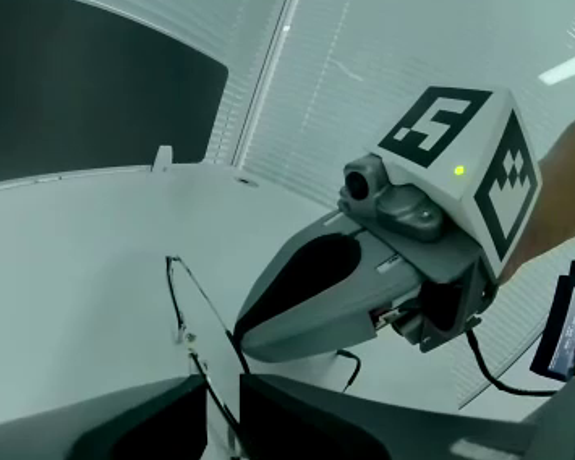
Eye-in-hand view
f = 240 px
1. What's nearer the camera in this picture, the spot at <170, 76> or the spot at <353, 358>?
spot at <353, 358>
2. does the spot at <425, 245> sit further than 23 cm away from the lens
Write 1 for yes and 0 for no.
0
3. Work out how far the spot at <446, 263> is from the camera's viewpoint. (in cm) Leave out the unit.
10.3
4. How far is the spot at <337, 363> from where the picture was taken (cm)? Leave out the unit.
20.9
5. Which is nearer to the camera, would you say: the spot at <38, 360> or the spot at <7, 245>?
spot at <38, 360>
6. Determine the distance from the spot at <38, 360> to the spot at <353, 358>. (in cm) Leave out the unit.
26.2
